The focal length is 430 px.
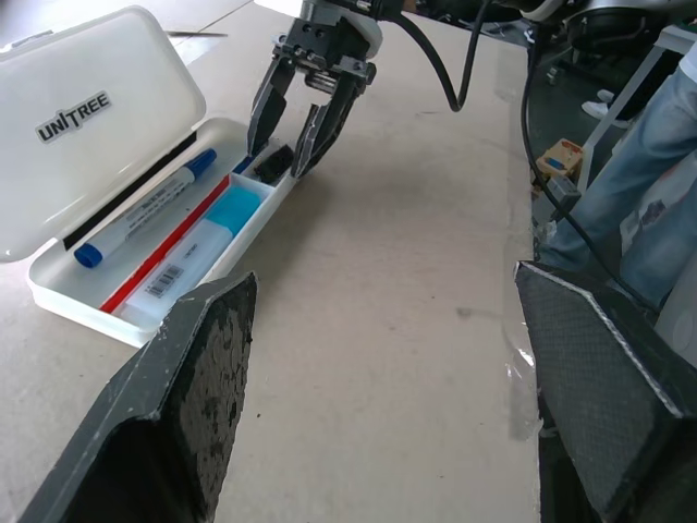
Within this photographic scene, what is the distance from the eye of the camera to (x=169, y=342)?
0.219 ft

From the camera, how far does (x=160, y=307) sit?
0.742ft

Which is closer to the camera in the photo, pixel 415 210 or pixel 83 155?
pixel 83 155

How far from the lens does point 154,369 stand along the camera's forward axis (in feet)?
0.20

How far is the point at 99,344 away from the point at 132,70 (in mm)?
173

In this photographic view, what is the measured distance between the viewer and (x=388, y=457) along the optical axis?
0.654ft

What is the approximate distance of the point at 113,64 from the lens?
25.8 cm

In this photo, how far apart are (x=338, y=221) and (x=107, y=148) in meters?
0.15

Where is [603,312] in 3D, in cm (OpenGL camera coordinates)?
(4.2, -0.8, -7.0)

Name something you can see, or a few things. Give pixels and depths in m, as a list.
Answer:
- blue-capped marker (143,218): 0.268 m
- thin red stick (158,255): 0.251 m

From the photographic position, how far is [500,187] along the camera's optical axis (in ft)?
1.20

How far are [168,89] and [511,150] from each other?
0.996 ft

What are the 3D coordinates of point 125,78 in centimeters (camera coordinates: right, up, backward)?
(-13.9, 11.4, -26.4)

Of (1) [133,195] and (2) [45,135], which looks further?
(1) [133,195]

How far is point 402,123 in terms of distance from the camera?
41.2 centimetres

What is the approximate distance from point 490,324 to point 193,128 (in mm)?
248

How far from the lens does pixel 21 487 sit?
167 millimetres

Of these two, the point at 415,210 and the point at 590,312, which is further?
the point at 415,210
